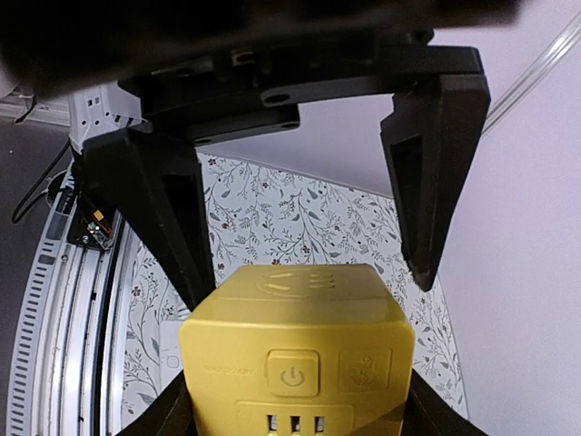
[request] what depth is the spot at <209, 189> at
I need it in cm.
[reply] About 58.7 cm
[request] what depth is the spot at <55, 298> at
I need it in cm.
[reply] About 35.4 cm
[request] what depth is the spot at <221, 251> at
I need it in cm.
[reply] About 52.8 cm
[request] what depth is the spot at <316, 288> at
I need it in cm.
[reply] About 9.5 cm
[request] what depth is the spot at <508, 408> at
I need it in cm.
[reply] About 45.9 cm
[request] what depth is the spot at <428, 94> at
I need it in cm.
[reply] About 8.6 cm
